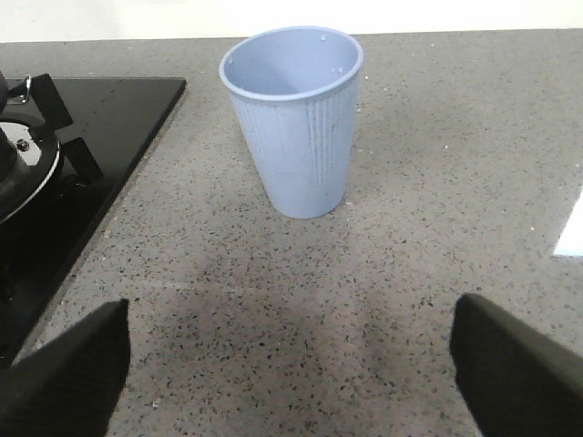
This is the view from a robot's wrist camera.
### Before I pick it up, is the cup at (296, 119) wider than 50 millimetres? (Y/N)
Y.

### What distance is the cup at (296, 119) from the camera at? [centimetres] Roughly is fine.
24 centimetres.

